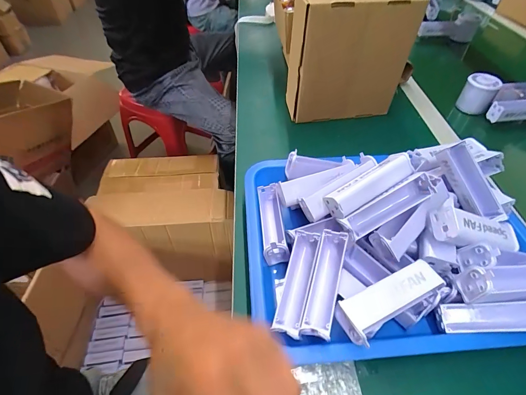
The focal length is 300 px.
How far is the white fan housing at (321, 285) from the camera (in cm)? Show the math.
Edge pixels: (333, 231), (314, 336)
Physical span ≈ 11.0 cm
Span in the image = √((333 - 314)² + (336 - 231)²) = 107 px
Depth = focal length × physical span / span in the image = 300 × 11.0 / 107 = 30.8 cm
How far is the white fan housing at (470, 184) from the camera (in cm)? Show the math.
Edge pixels: (451, 145), (492, 218)
Physical span ≈ 9.8 cm
Span in the image = √((492 - 451)² + (218 - 145)²) = 84 px
Depth = focal length × physical span / span in the image = 300 × 9.8 / 84 = 35.0 cm
